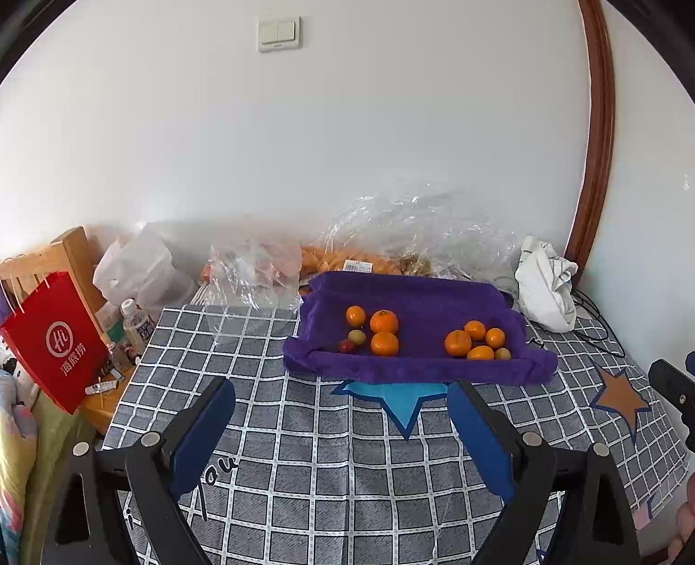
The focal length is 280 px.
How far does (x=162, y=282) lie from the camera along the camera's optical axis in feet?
1.73

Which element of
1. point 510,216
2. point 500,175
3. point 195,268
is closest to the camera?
point 500,175

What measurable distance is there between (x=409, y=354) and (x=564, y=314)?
0.32 metres

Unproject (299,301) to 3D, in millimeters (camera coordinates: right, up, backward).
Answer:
(-75, -29, -435)

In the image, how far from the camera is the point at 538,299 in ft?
1.46

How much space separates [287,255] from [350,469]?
1.286 ft

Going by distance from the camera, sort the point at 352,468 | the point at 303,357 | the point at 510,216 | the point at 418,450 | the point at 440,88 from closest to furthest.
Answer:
1. the point at 352,468
2. the point at 418,450
3. the point at 303,357
4. the point at 440,88
5. the point at 510,216

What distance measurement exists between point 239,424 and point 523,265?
1.983 ft

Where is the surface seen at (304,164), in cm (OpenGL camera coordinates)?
(-9.0, 24.9, -54.9)

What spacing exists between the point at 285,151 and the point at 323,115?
10.9 cm

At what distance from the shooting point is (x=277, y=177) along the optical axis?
0.56 meters

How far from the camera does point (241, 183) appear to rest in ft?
1.85

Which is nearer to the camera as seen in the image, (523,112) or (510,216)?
(523,112)

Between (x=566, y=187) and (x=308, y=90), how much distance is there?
0.68 metres

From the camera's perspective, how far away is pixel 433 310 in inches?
19.03

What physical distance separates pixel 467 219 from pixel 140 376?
2.261 ft

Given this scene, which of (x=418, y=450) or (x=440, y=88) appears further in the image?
(x=440, y=88)

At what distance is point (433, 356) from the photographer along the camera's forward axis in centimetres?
38.8

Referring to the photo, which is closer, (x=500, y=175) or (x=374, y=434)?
(x=374, y=434)

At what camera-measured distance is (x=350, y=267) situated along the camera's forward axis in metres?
0.55

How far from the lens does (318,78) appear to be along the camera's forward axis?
0.45 meters

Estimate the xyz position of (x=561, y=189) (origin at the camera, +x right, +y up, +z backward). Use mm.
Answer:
(569, 261, -555)

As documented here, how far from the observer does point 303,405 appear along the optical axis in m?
0.31
